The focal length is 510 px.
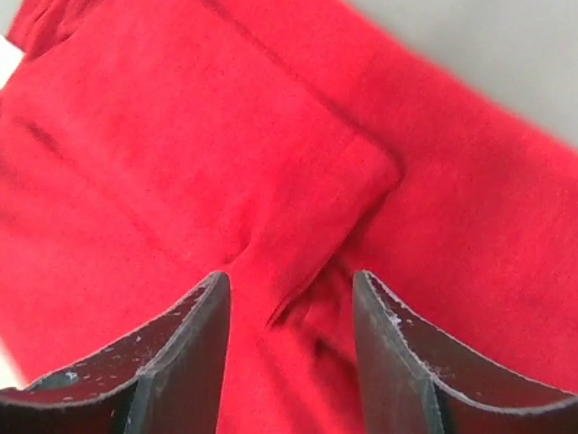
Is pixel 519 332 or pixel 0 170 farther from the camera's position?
pixel 0 170

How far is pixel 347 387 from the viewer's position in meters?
0.191

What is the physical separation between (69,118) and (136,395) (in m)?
0.235

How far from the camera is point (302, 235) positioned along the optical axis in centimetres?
20.2

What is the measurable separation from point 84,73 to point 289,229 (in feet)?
0.487

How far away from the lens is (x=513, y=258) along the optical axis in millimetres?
178

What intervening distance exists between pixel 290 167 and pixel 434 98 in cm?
6.3

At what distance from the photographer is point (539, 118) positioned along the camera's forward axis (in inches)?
7.38

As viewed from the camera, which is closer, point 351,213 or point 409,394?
point 409,394

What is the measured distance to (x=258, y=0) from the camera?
234mm

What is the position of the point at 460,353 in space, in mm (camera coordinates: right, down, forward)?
(30, 24, 88)

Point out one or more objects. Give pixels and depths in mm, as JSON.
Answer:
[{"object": "dark red t-shirt", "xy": [212, 144], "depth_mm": 226}]

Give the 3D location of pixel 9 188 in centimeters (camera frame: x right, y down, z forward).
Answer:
(-15.2, -1.5, 28.1)

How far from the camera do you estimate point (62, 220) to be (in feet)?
0.864

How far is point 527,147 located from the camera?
18.1 centimetres

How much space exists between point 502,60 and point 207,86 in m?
0.127

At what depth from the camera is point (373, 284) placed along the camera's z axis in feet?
0.432

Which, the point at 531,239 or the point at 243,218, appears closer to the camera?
the point at 531,239
